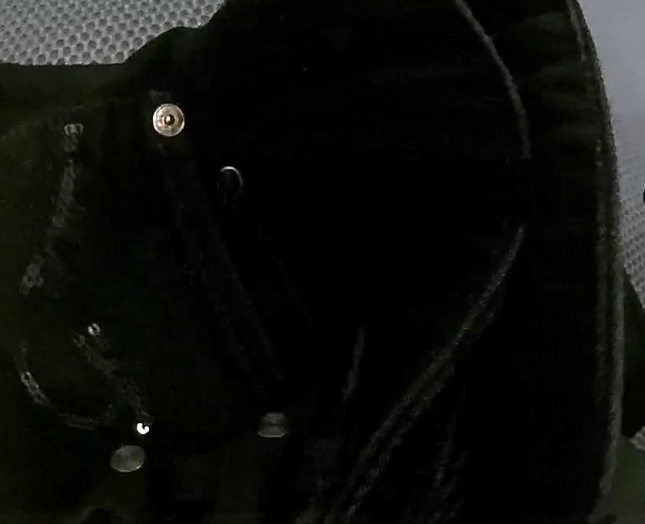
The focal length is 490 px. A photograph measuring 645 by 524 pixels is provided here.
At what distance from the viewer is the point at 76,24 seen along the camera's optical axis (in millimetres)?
183

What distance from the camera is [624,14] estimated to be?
32.5 cm

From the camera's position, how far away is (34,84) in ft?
0.522

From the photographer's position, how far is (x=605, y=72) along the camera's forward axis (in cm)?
28.3

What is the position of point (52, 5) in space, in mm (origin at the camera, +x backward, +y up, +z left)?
(-181, 111, 133)

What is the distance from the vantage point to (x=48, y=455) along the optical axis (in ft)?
0.368

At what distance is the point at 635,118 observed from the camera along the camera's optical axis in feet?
0.911

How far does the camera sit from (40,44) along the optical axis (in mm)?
175

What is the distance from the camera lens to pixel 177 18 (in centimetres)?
19.7

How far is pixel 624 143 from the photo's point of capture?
0.263 meters
